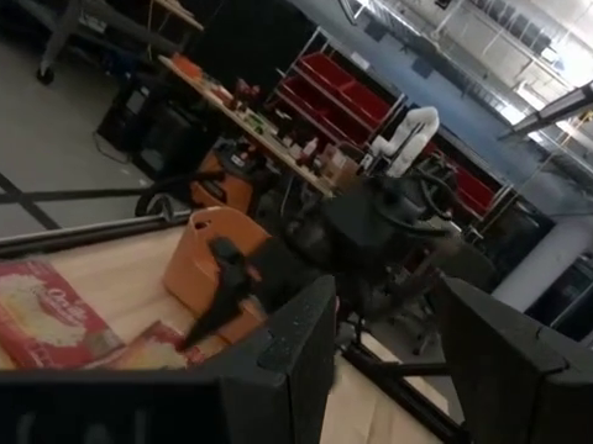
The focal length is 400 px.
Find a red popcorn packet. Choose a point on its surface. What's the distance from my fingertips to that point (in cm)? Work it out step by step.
Where the fingertips would meet: at (391, 295), depth ~ 11.0 cm
Red popcorn packet: at (53, 334), depth ~ 43.3 cm
Ahead = object depth - fingertip depth = 43.3 - 11.0 = 32.3 cm
Right of the fingertips ~ -34.0 cm
Down from the fingertips ~ 10.1 cm
Total distance = sqrt(ahead**2 + right**2 + down**2) = sqrt(32.3**2 + (-34.0)**2 + 10.1**2) = 48.0 cm
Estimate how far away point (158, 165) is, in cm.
290.6
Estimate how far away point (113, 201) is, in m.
2.36
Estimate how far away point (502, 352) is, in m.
0.07
